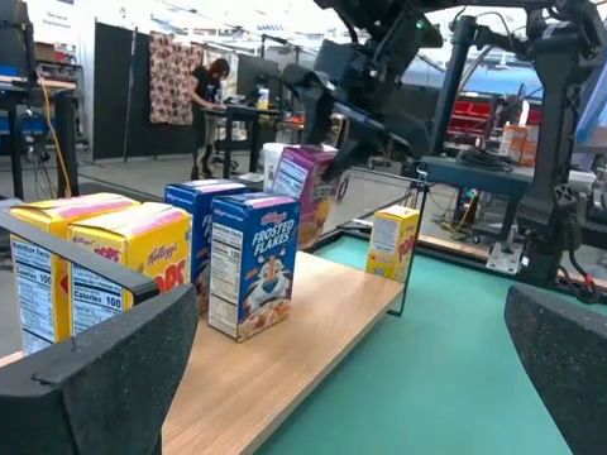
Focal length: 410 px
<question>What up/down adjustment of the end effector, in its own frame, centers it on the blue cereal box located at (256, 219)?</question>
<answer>4.9 centimetres down</answer>
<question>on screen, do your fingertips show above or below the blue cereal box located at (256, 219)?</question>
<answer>below</answer>
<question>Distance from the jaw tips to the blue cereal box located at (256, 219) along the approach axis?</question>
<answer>approx. 22.0 centimetres</answer>
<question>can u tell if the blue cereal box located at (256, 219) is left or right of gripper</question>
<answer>left</answer>
